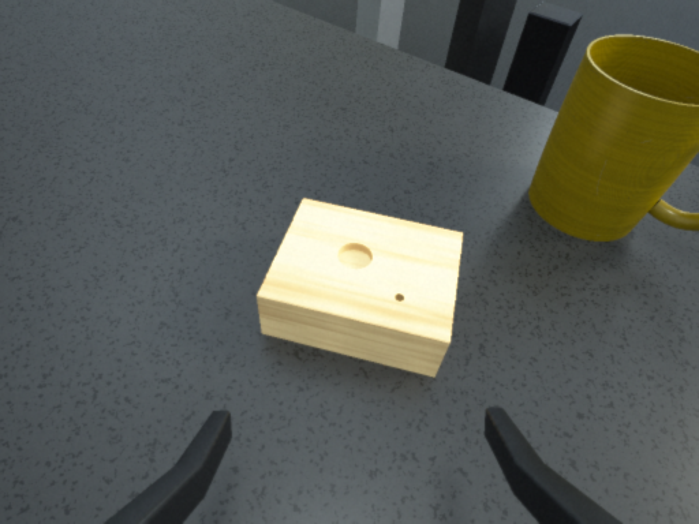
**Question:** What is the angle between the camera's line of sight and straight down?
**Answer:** 41°

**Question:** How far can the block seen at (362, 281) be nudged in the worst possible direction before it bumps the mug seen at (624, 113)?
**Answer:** 7.7 cm

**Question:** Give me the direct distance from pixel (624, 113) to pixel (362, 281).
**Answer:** 14.7 cm

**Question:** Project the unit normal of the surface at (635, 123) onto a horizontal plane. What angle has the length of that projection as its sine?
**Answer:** 90°

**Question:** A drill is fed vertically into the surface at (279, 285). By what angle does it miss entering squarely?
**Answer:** 0°

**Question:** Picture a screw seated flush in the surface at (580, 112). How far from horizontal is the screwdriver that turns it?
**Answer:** 1°

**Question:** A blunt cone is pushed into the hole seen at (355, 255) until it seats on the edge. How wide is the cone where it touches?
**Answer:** 1.6 cm

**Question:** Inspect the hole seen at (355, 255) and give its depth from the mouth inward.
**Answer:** 0.5 cm

